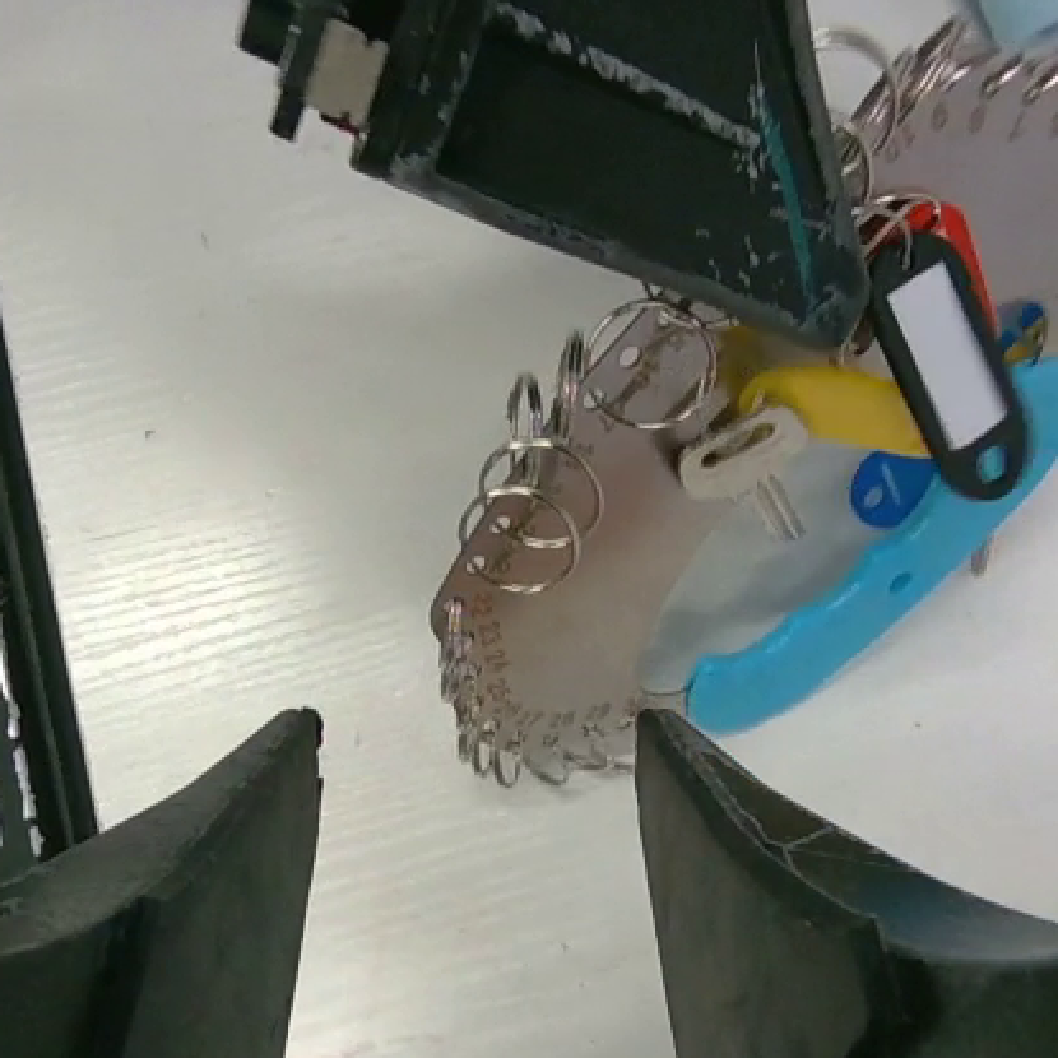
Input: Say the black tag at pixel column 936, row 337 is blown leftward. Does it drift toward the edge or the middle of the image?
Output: The middle
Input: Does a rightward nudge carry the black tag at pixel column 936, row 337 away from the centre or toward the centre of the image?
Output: Away from the centre
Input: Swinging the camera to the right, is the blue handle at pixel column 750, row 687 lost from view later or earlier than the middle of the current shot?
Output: Later
